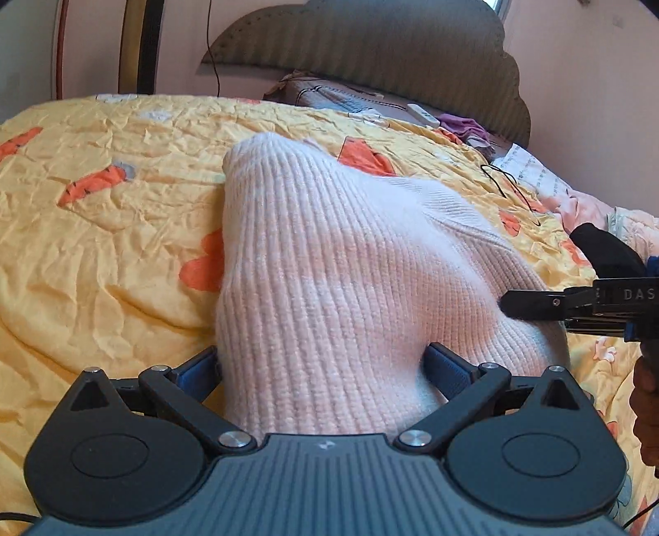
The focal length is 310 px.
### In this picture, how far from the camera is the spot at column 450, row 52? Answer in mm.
The spot at column 450, row 52 lies at roughly 1193 millimeters from the camera.

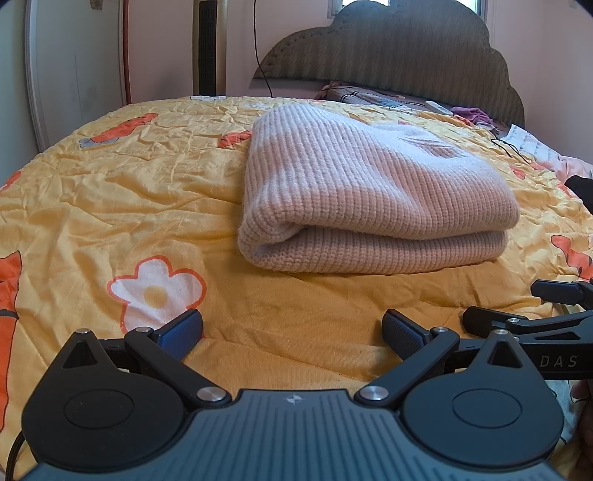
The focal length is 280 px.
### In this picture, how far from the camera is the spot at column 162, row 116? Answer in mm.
The spot at column 162, row 116 lies at roughly 482 millimeters from the camera.

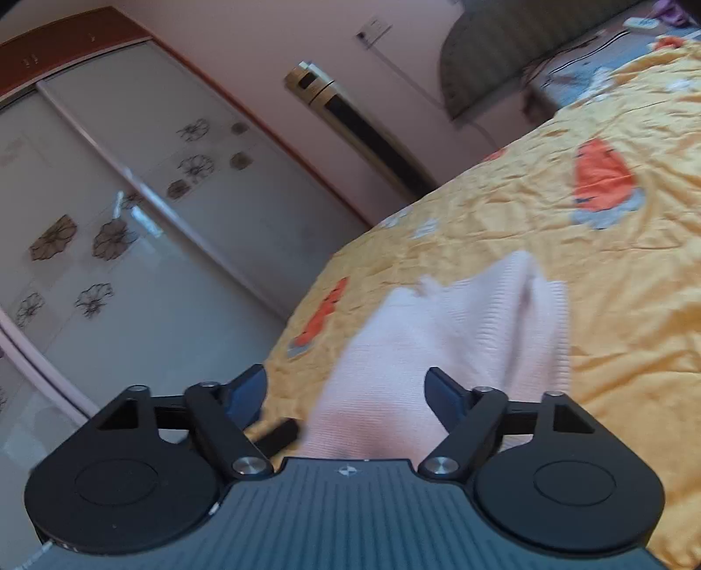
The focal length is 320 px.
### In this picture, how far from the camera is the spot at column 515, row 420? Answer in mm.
The spot at column 515, row 420 lies at roughly 82 millimeters from the camera.

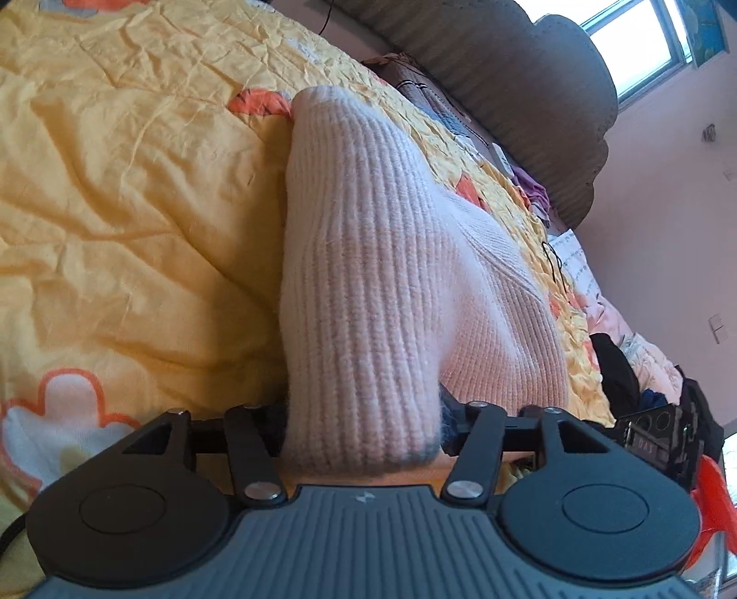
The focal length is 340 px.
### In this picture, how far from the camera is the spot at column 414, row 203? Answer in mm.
The spot at column 414, row 203 lies at roughly 136 millimeters from the camera.

